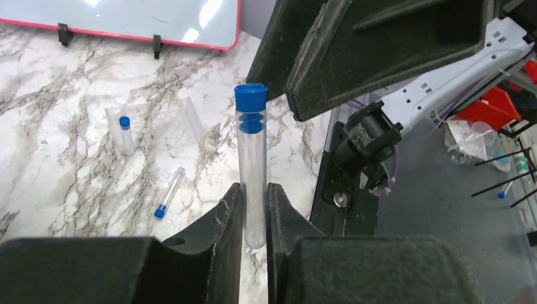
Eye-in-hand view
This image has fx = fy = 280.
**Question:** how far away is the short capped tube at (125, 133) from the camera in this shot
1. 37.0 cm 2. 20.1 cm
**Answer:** 1

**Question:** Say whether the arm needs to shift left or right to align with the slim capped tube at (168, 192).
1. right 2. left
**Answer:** 2

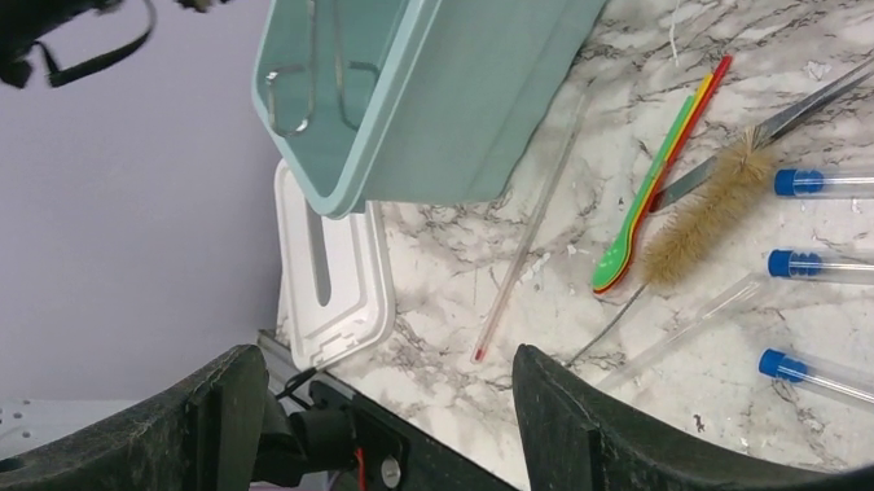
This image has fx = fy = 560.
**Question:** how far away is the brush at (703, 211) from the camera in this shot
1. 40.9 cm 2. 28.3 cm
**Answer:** 2

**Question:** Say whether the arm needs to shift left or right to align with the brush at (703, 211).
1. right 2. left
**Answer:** 1

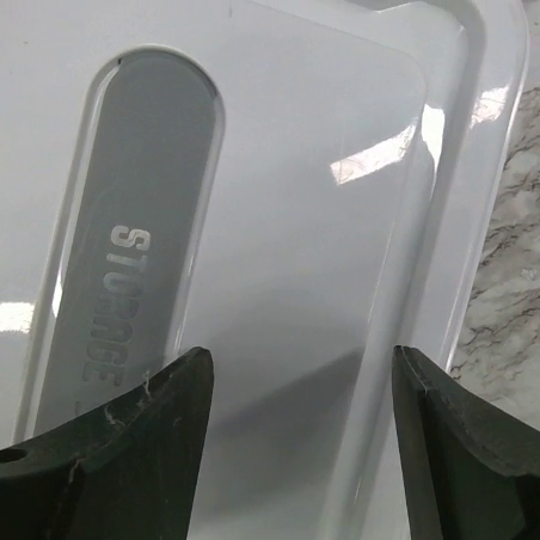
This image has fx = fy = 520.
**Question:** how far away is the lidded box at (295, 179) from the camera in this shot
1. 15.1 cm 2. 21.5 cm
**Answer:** 1

